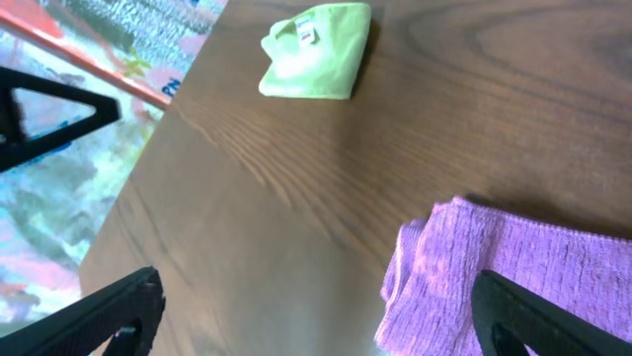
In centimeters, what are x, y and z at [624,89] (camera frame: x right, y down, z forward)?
(22.1, -6.2, 22.6)

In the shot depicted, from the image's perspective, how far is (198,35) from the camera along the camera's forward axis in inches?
37.41

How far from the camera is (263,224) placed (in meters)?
0.412

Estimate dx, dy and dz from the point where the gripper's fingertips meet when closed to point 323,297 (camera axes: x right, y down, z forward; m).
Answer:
(0.011, 0.086, 0.227)

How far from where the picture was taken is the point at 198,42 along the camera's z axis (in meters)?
0.959

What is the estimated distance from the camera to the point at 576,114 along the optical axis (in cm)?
23.8

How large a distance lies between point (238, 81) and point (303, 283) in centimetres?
39.0

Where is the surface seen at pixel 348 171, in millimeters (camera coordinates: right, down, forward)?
(39, -5, 355)

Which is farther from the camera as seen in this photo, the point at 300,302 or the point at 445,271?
the point at 300,302

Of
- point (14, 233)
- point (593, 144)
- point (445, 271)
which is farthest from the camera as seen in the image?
point (14, 233)

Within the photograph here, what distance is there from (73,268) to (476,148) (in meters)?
1.251

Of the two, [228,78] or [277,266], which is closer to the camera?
[277,266]

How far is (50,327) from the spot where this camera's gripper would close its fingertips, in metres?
0.061

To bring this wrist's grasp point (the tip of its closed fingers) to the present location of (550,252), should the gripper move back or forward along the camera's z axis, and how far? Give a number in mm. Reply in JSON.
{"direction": "forward", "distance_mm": 94}

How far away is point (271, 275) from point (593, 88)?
0.345 metres

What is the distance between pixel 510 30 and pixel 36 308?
4.679 feet

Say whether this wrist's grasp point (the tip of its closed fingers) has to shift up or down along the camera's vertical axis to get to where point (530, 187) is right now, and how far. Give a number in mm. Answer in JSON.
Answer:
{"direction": "up", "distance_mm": 27}

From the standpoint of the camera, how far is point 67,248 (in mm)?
1010

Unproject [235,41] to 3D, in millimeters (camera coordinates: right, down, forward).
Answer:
(-155, -271, 640)

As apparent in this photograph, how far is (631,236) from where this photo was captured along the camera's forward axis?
0.654 ft

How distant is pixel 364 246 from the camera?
311mm

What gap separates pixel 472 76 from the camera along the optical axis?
0.300 metres

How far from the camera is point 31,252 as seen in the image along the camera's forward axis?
95.6cm

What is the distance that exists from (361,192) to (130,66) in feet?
2.803

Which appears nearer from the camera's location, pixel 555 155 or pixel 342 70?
pixel 555 155

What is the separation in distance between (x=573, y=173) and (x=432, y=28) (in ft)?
0.684

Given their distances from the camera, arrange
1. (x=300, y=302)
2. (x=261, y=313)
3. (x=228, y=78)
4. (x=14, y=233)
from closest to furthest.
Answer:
(x=300, y=302) → (x=261, y=313) → (x=228, y=78) → (x=14, y=233)
